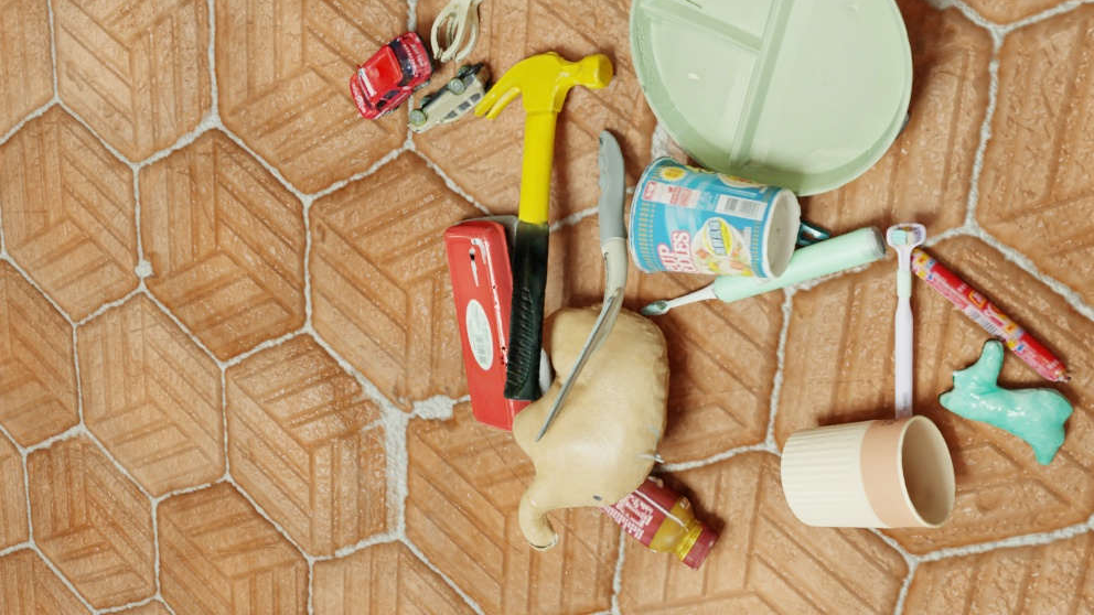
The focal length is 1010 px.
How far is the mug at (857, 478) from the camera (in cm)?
80.2
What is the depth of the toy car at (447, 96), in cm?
93.3
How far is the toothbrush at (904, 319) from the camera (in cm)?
78.7
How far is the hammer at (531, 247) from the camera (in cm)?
87.7
